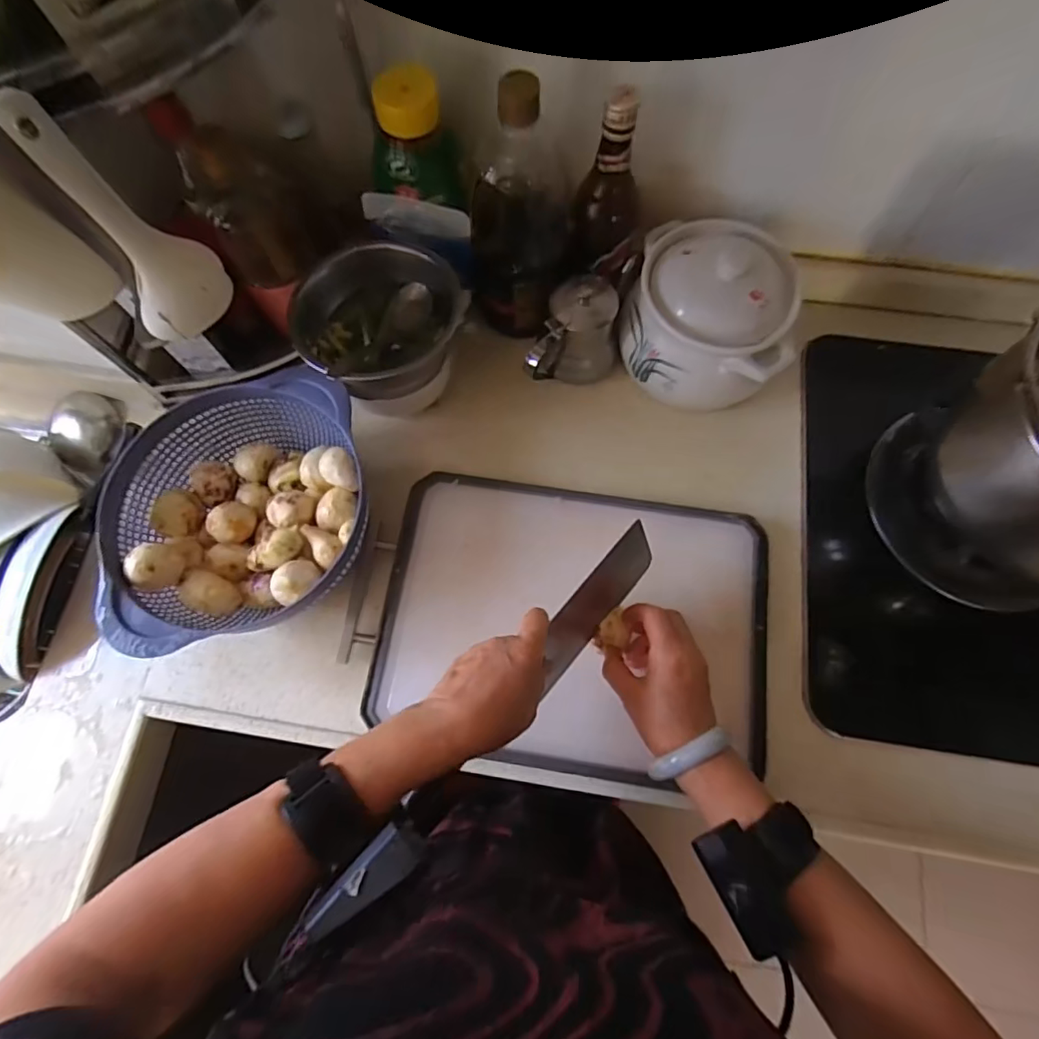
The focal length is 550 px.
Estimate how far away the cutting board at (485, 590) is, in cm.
53.3
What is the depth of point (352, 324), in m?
0.518
